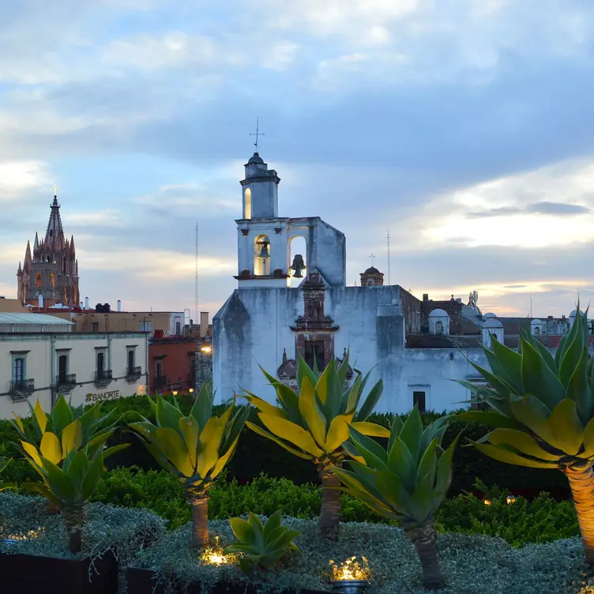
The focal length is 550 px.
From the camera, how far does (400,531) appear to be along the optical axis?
5395mm

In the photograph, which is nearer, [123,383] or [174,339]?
[123,383]

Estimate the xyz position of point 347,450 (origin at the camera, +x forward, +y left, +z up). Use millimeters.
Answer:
(4512, -418, -1262)

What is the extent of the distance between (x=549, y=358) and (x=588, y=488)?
985 millimetres

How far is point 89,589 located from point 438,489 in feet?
10.7

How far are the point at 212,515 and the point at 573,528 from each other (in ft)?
12.4

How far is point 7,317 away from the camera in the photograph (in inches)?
1037

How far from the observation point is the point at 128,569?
15.6ft

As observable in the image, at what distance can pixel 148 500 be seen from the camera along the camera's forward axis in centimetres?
676

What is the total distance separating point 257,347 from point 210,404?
1468cm

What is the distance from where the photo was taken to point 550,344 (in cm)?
2888

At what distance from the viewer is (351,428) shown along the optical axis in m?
4.46

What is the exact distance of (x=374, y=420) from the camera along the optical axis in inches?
415

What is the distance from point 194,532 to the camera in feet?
16.3

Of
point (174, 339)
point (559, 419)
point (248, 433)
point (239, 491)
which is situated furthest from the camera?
point (174, 339)

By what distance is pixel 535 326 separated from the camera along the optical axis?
40062 millimetres

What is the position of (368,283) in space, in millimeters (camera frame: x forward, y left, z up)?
(31359, -4080, 789)

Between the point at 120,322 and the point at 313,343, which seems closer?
the point at 313,343

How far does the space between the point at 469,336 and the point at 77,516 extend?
2273 cm

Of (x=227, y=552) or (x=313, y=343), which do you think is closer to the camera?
(x=227, y=552)

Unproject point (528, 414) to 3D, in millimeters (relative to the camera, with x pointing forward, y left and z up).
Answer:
(3721, -1565, -794)

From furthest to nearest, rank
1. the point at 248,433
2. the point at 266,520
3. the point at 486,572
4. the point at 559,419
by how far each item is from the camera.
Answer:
1. the point at 248,433
2. the point at 266,520
3. the point at 486,572
4. the point at 559,419

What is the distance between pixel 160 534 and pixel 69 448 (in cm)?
126
